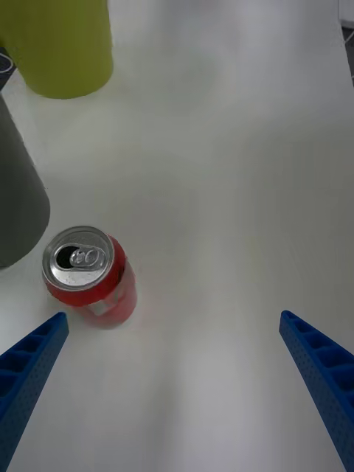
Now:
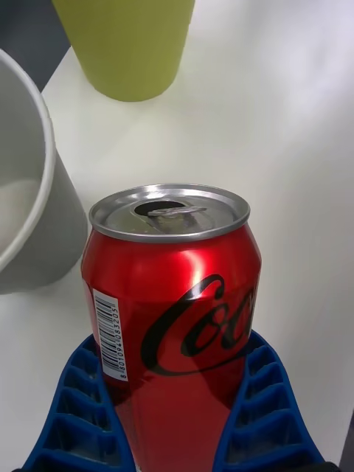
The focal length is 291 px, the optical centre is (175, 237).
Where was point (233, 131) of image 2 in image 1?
[172, 97]
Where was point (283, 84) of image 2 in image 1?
[206, 57]
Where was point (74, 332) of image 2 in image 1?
[45, 305]
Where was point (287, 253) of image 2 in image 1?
[258, 178]
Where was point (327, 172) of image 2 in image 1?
[270, 108]
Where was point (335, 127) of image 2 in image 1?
[264, 76]
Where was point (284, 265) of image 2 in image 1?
[259, 189]
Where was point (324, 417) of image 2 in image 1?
out of view
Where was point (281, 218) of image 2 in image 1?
[241, 151]
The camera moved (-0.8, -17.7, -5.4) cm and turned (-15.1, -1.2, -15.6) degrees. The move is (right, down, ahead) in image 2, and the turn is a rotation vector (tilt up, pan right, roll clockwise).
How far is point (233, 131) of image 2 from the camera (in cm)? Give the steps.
Match in image 1: (172, 97)
Lens distortion: small
Corrected for the turn = (172, 97) rotated by (15.1, 1.2, 15.6) degrees = (235, -7)
Shift in y = -7 - 131 = -138 px
Pixels from centre = -7 - 237 = -244 px
Depth = (focal length * move down - pixels from centre * move ahead) / shift = (291 * (-17.7) - (-244) * (-5.4)) / (-138) = (-5150.7 - 1317.6) / (-138) = -6468.3 / (-138) = 46.9 cm
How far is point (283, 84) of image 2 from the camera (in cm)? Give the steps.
Match in image 1: (206, 57)
Lens distortion: small
Corrected for the turn = (206, 57) rotated by (15.1, 1.2, 15.6) degrees = (291, -52)
Shift in y = -52 - 84 = -136 px
Pixels from centre = -52 - 237 = -289 px
Depth = (focal length * move down - pixels from centre * move ahead) / shift = (291 * (-17.7) - (-289) * (-5.4)) / (-136) = (-5150.7 - 1560.6) / (-136) = -6711.3 / (-136) = 49.3 cm
